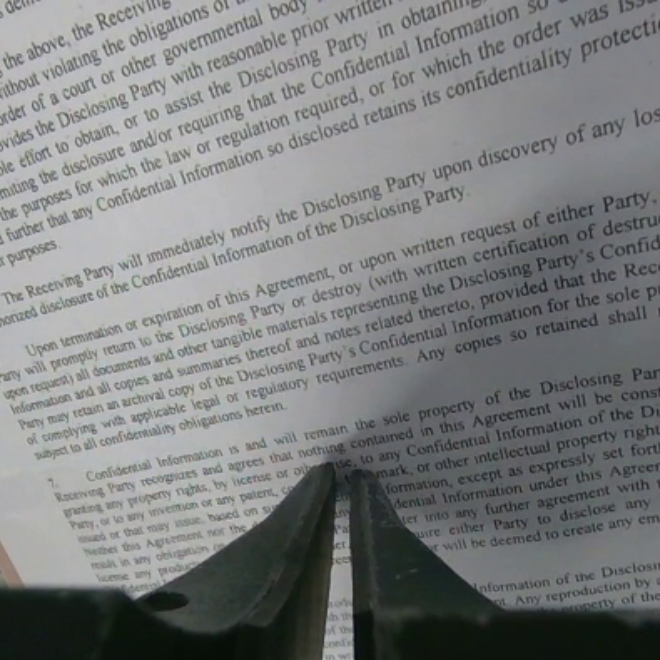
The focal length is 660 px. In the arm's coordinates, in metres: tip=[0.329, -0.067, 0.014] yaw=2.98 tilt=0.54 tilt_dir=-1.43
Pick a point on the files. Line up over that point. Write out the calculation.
Files: pixel (420, 249)
Spot straight below the gripper: (344, 475)
Gap right in the picture ≈ 0.017 m
Gap up in the picture ≈ 0.052 m
Picture right, in the arm's axes = (cos(yaw), sin(yaw)) = (cos(2.98), sin(2.98)) = (-0.987, 0.161)
Picture up, in the arm's axes = (-sin(yaw), cos(yaw)) = (-0.161, -0.987)
Move = gap right · picture right + gap up · picture up = 0.017 · (-0.987, 0.161) + 0.052 · (-0.161, -0.987) = (-0.025, -0.049) m
Target = tip + move = (0.329, -0.067) + (-0.025, -0.049) = (0.304, -0.116) m
Length of the move = √((-0.025)² + (-0.049)²) = 0.055 m
Already lined up (within 0.02 m)? 0.055 ≥ 0.02, so no
